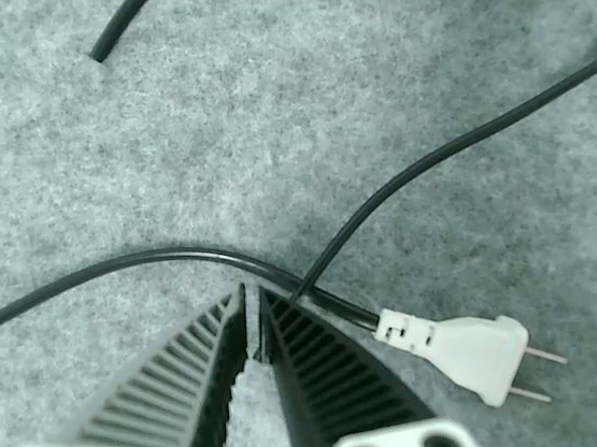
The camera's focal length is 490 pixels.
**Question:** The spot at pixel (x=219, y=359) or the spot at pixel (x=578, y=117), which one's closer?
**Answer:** spot at pixel (x=219, y=359)

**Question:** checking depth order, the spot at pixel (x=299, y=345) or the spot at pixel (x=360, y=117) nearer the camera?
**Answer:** spot at pixel (x=299, y=345)

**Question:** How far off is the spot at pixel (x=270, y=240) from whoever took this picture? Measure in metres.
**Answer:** 0.130

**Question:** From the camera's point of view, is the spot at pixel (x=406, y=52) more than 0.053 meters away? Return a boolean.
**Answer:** True

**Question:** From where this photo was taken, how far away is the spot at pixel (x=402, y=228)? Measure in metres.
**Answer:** 0.130

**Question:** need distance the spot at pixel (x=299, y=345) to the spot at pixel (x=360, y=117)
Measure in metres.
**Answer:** 0.062

